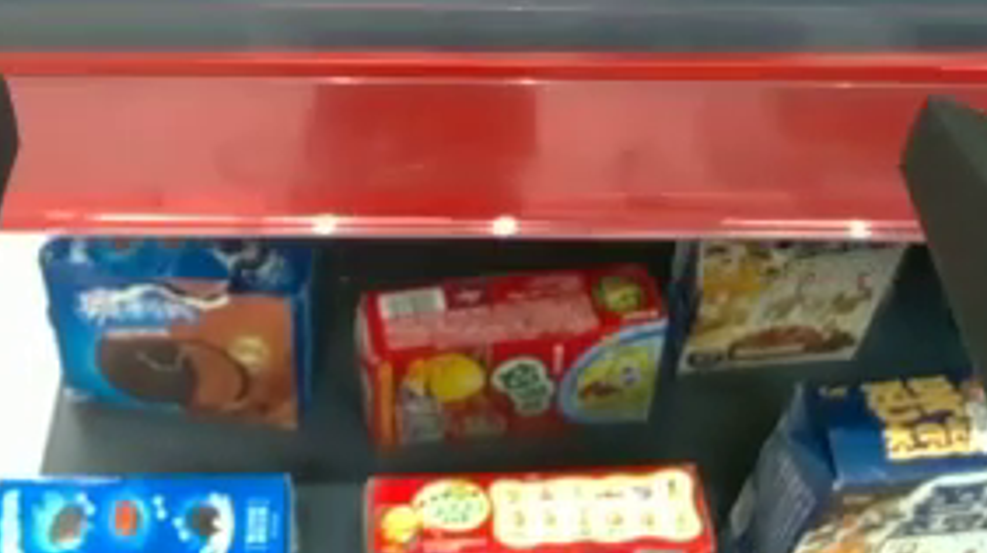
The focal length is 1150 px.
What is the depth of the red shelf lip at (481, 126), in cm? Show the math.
Actual size ≈ 4.0 cm
Opposite edges: (481, 54), (481, 232)
Apparent size = 232 − 54 = 178 px
Distance from the camera = focal length × actual size ÷ apparent size = 1150 × 4.0 ÷ 178 = 25.8 cm
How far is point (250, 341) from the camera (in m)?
0.599
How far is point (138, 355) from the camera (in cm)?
61.6
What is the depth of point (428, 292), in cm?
59.1
